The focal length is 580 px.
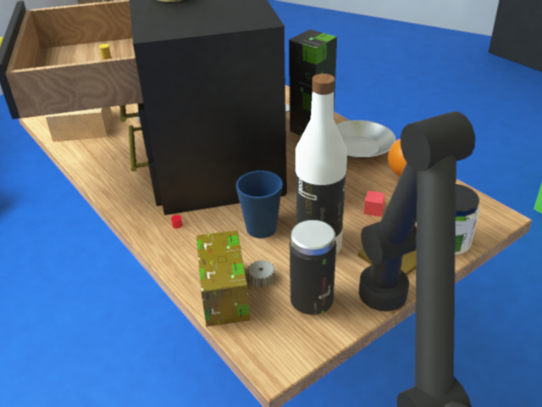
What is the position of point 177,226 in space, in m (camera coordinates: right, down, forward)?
(-0.164, 0.041, 1.013)

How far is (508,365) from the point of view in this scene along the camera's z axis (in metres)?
1.811

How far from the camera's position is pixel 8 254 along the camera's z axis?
2290 mm

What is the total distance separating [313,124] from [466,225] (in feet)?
0.960

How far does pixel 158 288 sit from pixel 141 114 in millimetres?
1286

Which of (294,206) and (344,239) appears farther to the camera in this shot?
(294,206)

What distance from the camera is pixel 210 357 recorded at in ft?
6.135

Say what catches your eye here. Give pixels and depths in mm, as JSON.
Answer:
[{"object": "gear", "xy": [261, 273], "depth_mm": 894}, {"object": "box", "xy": [222, 278], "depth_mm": 811}, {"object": "cup", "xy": [260, 208], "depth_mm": 936}]

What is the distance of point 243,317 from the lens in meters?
0.838

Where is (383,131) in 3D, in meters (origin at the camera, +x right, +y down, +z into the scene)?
(0.236, -0.150, 1.217)

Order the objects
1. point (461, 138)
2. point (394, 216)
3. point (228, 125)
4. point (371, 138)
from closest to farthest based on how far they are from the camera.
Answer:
1. point (461, 138)
2. point (394, 216)
3. point (228, 125)
4. point (371, 138)

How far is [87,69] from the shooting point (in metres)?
0.872

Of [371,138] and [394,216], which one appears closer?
[394,216]

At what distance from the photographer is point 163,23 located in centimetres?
91.1

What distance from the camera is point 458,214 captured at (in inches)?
34.93

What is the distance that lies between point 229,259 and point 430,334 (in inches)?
12.70

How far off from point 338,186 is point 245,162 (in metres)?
0.216

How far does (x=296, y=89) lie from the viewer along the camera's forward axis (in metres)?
1.188
